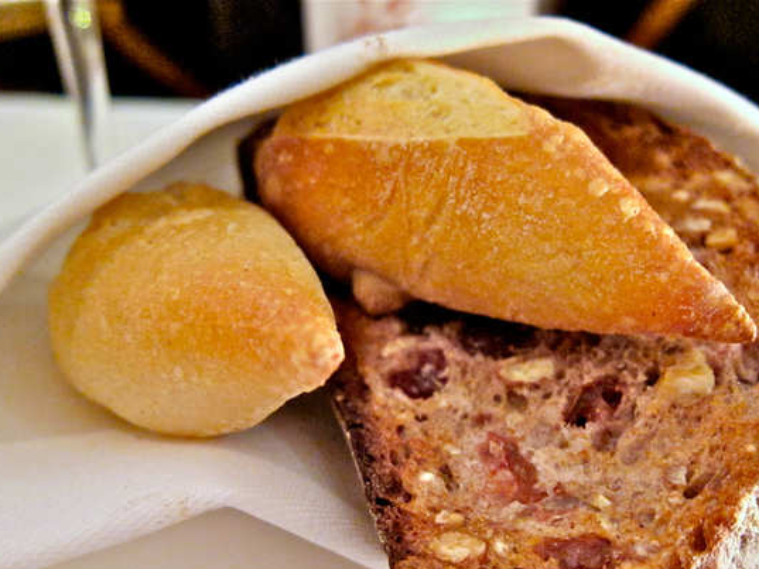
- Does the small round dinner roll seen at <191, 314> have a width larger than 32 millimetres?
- Yes.
